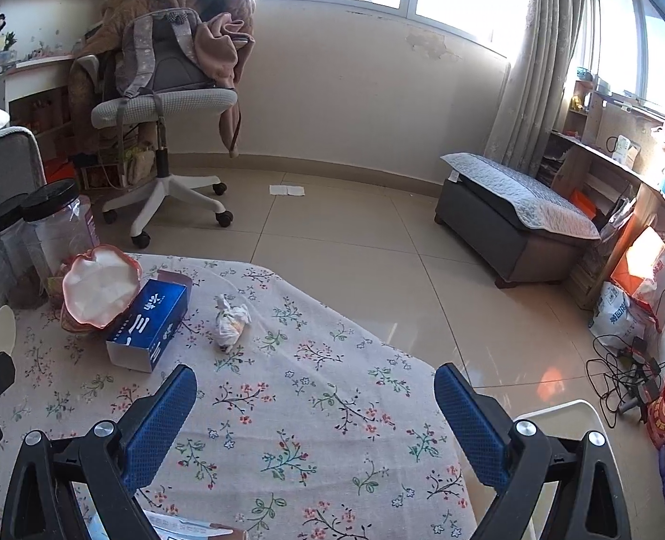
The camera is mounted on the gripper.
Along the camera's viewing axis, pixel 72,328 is 21.8 cm out.
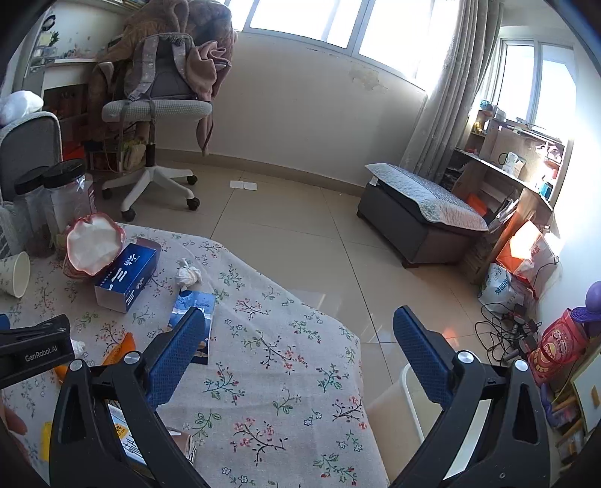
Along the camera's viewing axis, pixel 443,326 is 76.5 cm out.
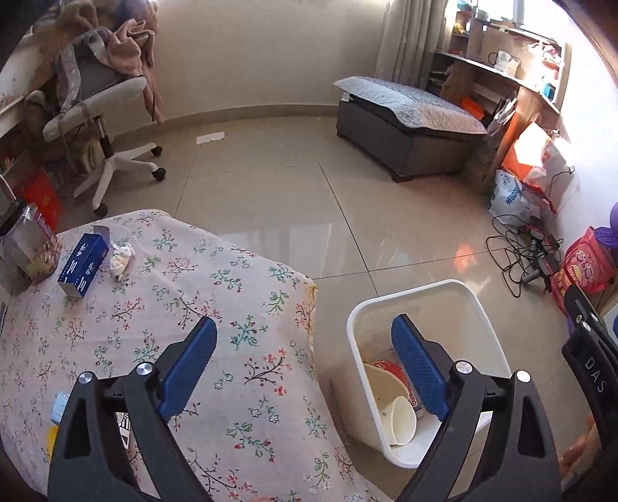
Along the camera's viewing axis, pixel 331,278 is 62.9 cm out.
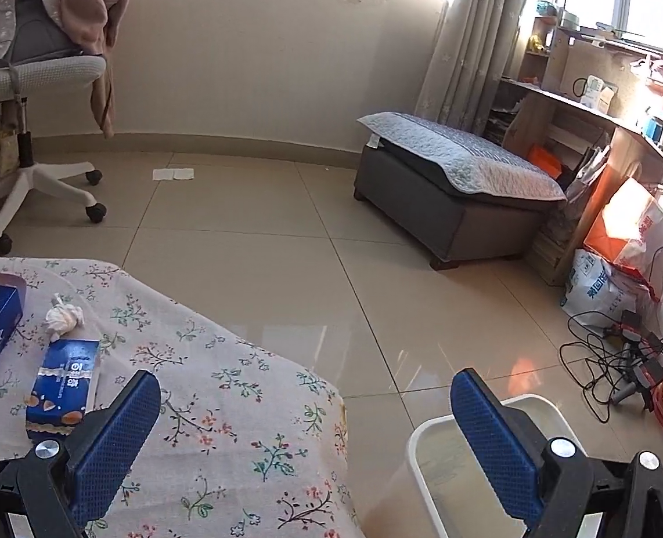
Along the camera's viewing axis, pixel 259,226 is 108.5 cm out.
